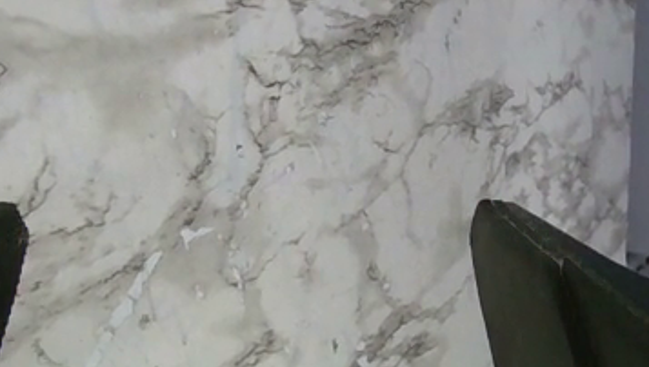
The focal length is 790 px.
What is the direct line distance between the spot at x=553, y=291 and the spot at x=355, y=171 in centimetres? 31.1 cm.
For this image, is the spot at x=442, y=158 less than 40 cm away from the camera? No.
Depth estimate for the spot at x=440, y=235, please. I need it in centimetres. 50.7 cm.
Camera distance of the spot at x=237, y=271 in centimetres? 35.5 cm.
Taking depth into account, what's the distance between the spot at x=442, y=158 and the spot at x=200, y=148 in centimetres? 21.3 cm.
